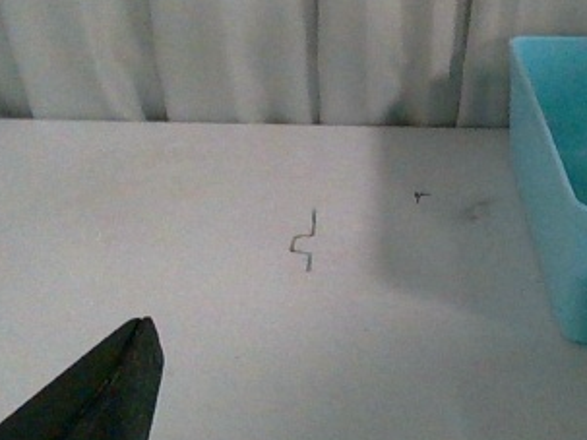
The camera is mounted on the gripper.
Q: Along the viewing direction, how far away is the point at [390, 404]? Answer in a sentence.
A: The point at [390, 404] appears at a camera distance of 425 mm.
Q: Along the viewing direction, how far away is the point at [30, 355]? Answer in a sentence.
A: The point at [30, 355] appears at a camera distance of 478 mm.
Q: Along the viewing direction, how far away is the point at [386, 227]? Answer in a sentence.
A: The point at [386, 227] appears at a camera distance of 551 mm.
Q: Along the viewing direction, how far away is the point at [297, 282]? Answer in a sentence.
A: The point at [297, 282] appears at a camera distance of 513 mm.
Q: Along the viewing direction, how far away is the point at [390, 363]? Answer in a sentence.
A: The point at [390, 363] appears at a camera distance of 450 mm.
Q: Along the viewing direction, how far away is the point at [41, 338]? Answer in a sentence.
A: The point at [41, 338] appears at a camera distance of 489 mm.
